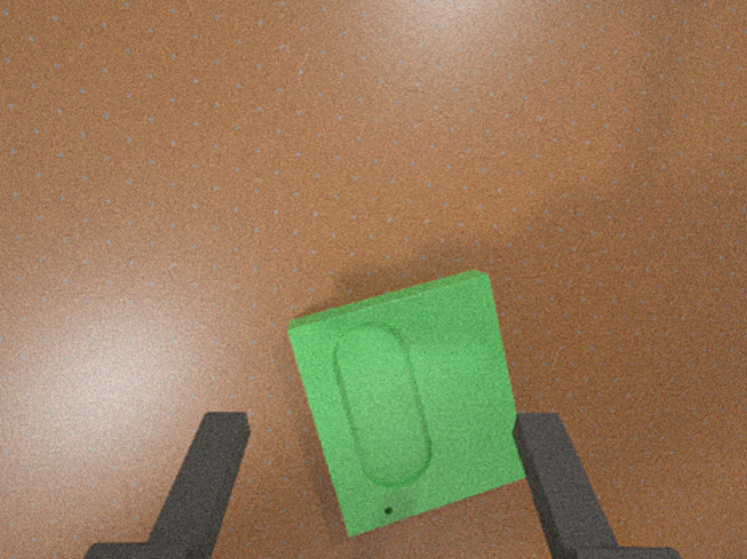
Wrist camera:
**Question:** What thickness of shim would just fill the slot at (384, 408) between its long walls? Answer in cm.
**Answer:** roughly 3.8 cm

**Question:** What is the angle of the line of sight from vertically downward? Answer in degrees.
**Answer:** roughly 12 deg

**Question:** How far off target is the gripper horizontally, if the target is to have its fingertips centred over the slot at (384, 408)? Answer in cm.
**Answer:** roughly 3.0 cm

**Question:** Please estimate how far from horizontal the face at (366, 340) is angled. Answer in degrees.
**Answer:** roughly 0 deg

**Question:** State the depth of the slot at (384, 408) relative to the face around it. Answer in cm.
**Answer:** roughly 0.4 cm

